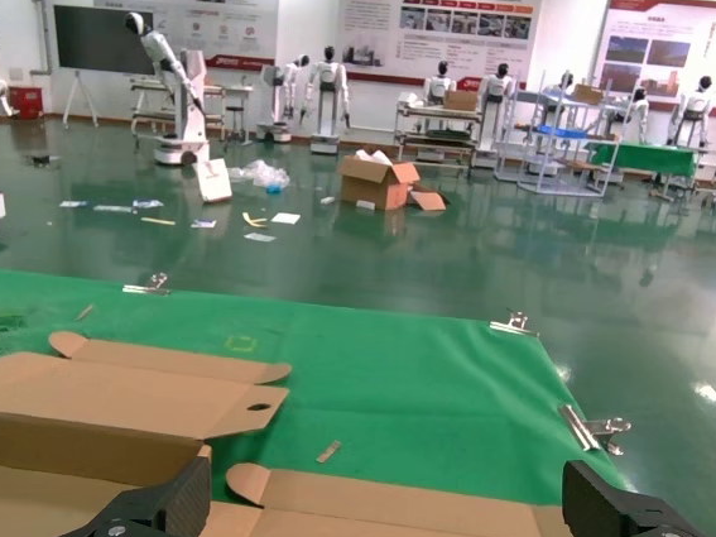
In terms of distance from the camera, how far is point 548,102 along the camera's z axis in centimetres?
527.3

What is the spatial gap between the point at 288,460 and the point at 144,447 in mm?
130

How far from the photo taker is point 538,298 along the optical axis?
280.5 cm

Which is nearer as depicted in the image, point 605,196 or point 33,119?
point 605,196

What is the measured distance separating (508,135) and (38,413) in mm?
5864

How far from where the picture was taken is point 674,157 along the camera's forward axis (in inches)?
194.92

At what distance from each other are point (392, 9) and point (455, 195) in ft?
8.042

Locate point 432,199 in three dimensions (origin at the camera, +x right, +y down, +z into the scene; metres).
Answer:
(0.674, -0.629, 4.475)

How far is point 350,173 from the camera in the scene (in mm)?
4294

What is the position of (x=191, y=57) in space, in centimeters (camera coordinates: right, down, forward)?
(-161.6, -204.7, 473.6)

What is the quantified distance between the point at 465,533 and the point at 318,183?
468.1 centimetres

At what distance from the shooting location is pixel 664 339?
7.935 ft

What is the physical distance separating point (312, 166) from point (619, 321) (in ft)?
12.521

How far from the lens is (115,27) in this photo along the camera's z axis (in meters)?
5.956

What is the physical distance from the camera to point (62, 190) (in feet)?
13.135

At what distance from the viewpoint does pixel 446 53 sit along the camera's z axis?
18.906ft

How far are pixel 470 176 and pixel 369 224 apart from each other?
7.364 ft

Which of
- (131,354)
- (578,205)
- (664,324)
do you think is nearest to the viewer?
(131,354)

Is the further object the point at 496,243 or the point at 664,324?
the point at 496,243

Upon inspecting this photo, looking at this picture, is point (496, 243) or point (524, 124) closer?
point (496, 243)

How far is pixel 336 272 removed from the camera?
2.995 meters

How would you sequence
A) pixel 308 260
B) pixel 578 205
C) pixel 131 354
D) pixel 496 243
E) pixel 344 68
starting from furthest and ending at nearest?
pixel 344 68
pixel 578 205
pixel 496 243
pixel 308 260
pixel 131 354

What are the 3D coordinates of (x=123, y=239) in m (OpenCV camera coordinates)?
(-1.523, -0.189, 3.193)
